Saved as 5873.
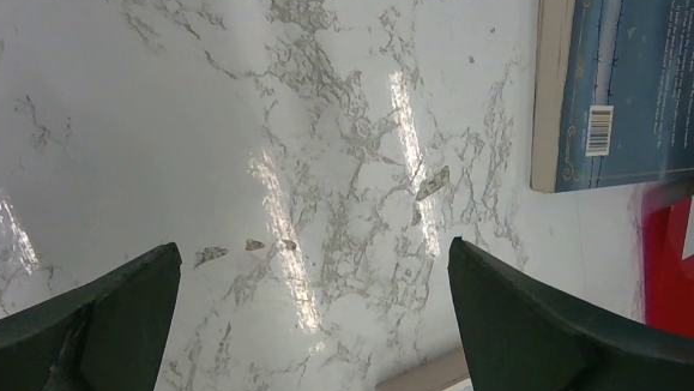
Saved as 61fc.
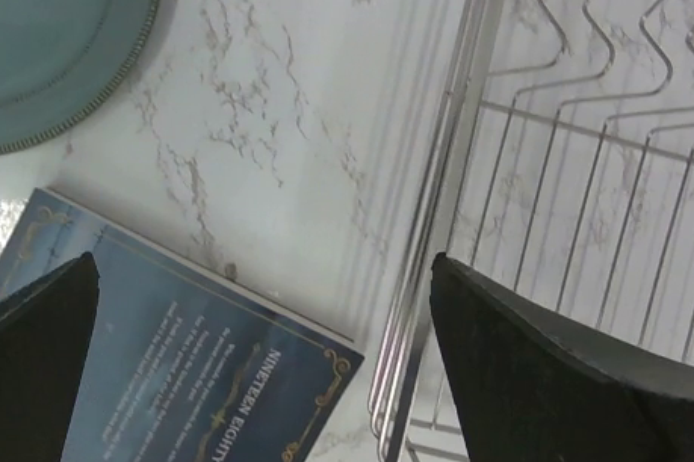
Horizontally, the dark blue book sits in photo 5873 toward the right.
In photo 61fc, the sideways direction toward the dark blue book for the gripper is left.
